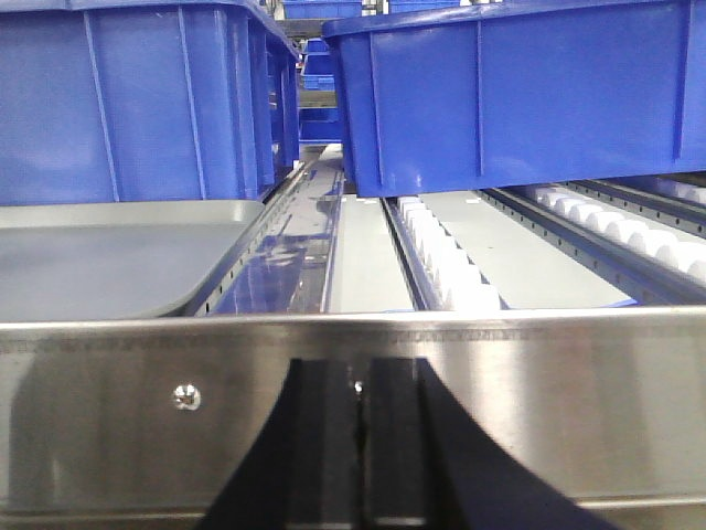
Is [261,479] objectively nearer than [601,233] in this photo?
Yes

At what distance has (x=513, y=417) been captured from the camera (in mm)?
174

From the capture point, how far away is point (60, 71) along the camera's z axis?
1.322ft

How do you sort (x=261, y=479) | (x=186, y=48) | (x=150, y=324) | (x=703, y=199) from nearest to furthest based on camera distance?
(x=261, y=479) → (x=150, y=324) → (x=186, y=48) → (x=703, y=199)

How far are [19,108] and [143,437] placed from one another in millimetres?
340

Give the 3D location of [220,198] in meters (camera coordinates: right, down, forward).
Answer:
(-0.103, -0.038, 0.427)

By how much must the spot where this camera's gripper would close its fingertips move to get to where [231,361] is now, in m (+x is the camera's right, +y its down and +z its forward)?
(-0.039, 0.007, 0.056)

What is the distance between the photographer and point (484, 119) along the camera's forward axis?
538 millimetres

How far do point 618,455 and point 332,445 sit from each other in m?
0.130

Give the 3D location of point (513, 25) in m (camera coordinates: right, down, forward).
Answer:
(0.150, -0.206, 0.513)

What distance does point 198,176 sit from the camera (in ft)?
1.381

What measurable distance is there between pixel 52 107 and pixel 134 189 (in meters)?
0.082

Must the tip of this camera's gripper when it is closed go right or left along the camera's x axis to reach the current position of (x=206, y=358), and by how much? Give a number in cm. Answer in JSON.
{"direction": "left", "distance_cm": 4.7}

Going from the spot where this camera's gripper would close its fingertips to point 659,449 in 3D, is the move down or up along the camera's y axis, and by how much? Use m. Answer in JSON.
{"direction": "down", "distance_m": 0.035}

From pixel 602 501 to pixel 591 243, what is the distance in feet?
0.819

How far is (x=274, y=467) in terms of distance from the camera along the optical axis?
7.8 cm

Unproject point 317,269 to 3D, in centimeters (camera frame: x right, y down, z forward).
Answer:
(-2.0, 1.3, 30.4)

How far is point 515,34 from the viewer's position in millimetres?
516

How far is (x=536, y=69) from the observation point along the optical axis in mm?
525

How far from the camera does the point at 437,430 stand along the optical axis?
93mm

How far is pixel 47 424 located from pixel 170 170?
0.901 ft

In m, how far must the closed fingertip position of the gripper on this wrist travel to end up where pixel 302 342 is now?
0.056

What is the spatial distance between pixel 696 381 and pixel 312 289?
161mm

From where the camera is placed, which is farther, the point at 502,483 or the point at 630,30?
the point at 630,30

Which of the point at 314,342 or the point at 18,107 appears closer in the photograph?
the point at 314,342

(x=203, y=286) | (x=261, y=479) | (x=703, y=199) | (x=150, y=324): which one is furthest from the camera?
(x=703, y=199)

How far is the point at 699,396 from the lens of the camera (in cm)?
17.2
